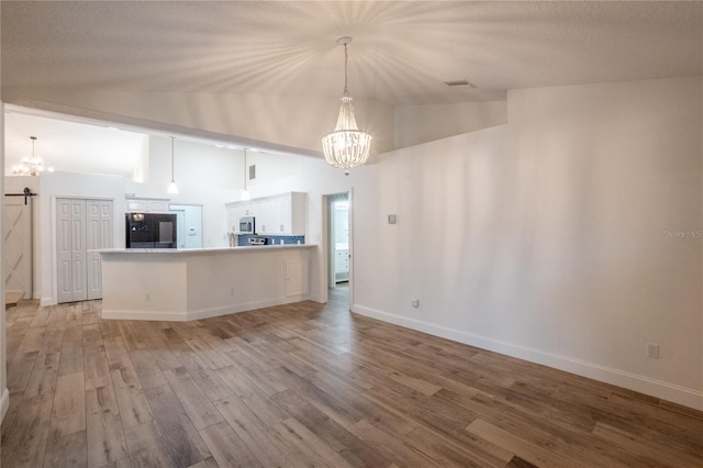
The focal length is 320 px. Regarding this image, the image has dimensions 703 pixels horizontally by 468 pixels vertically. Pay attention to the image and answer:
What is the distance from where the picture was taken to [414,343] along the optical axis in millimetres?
3998

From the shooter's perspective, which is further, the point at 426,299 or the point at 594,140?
the point at 426,299

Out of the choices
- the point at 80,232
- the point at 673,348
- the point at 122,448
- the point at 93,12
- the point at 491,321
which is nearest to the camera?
the point at 93,12

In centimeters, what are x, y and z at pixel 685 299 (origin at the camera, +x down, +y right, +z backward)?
(53, 273, -261)

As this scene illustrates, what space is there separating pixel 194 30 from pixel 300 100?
2.16 meters

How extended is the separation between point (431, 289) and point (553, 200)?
1820 millimetres

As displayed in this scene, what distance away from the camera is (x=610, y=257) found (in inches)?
116

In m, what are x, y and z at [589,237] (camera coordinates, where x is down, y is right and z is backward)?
(0.04, 2.27, -3.05)

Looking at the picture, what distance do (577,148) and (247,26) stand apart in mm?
3113

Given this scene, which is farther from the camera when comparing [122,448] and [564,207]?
[564,207]

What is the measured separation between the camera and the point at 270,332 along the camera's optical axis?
173 inches

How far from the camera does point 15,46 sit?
2037 millimetres

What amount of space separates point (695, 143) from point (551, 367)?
2318 mm

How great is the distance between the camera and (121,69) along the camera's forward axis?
2617mm

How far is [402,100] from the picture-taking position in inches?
189

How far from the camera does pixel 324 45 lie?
2816 millimetres

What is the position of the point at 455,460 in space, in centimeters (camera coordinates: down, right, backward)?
(141, 64, -198)

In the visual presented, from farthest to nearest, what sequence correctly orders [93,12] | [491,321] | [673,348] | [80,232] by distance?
[80,232], [491,321], [673,348], [93,12]

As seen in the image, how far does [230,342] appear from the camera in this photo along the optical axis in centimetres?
402

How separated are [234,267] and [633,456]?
5131mm

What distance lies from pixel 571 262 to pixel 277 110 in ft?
12.3

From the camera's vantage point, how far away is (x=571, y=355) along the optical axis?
3162 mm

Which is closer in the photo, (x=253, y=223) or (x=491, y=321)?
(x=491, y=321)
